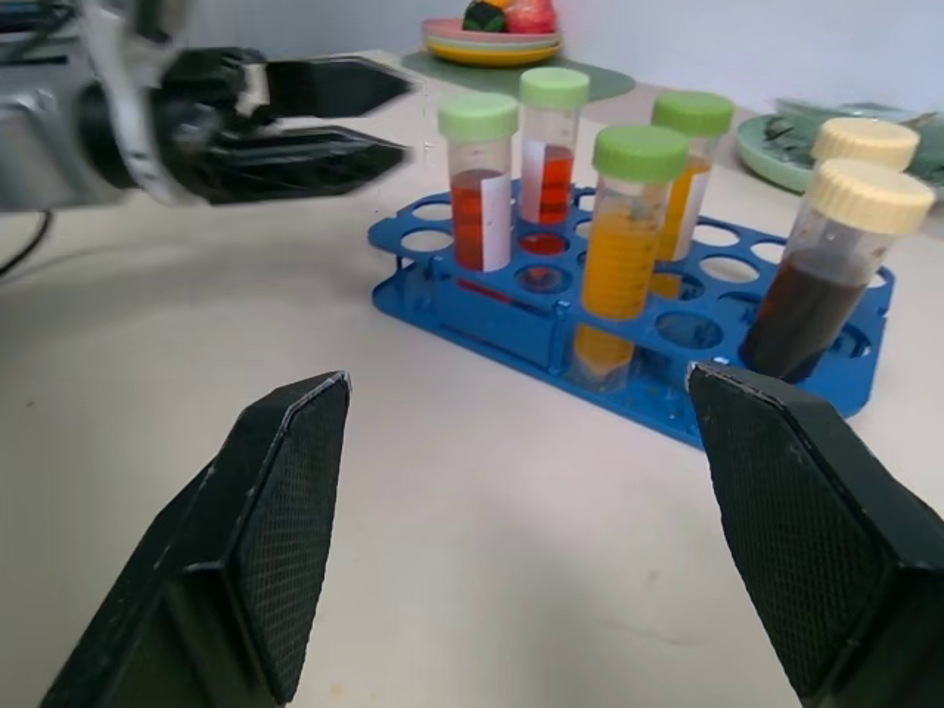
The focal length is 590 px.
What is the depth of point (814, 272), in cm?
20.0
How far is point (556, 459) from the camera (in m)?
0.245
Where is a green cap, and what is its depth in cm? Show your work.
Position in the image: (634, 154)
Opposite edges: (595, 154), (688, 154)
Apparent span = 688 - 595 = 93 px
Real span ~ 3.2 cm
Distance = focal length * real span / apparent span = 590 * 3.2 / 93 = 20.3 cm
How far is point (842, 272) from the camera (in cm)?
19.4
